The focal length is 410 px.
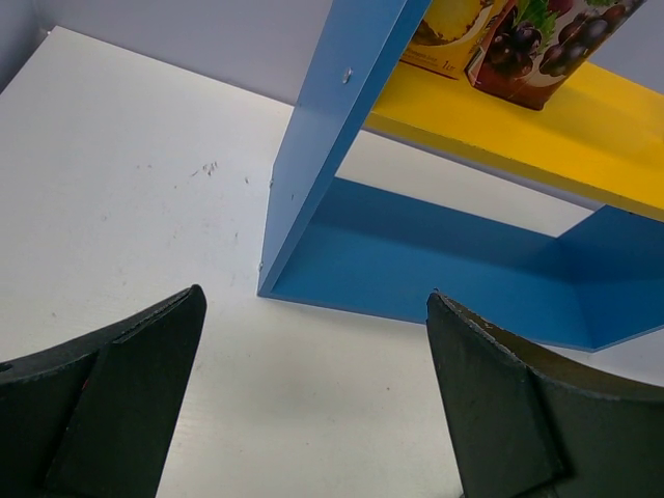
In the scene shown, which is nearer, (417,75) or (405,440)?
(417,75)

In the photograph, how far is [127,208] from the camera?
1.495ft

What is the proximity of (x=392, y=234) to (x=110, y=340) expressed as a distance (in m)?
0.492

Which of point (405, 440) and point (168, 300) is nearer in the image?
point (168, 300)

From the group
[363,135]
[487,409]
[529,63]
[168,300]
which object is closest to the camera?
[487,409]

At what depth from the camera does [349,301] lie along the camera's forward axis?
484 mm

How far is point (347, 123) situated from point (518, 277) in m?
0.468

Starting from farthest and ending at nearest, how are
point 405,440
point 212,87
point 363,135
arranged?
point 363,135, point 212,87, point 405,440

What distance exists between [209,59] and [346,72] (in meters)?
0.415

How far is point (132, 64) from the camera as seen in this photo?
56.9 centimetres

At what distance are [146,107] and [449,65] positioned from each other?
41.8 cm

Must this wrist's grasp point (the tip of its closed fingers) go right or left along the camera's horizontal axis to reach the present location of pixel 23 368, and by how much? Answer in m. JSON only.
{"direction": "left", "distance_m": 0.051}

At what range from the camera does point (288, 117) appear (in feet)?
2.051

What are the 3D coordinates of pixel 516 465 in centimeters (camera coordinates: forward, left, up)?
(7.8, -3.6, -4.2)

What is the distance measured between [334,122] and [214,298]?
25.1cm

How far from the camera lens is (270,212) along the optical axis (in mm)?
488

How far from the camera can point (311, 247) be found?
0.503 m

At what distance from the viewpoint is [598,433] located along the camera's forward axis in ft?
0.178

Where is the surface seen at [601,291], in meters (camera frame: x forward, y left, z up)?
(0.598, -0.403, -0.059)

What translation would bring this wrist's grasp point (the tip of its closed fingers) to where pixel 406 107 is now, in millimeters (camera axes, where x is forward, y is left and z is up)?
(117, -56, 112)

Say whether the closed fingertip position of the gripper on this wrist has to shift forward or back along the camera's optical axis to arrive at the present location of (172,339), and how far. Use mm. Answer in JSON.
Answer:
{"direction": "back", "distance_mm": 28}

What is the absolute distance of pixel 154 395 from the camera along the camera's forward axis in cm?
10.9

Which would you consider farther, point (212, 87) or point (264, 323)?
point (212, 87)

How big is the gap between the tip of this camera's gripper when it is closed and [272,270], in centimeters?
26.5

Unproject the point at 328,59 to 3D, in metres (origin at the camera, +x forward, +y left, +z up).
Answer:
(0.330, 0.002, 0.157)

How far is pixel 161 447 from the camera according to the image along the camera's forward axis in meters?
0.115

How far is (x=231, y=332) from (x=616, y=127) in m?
0.421
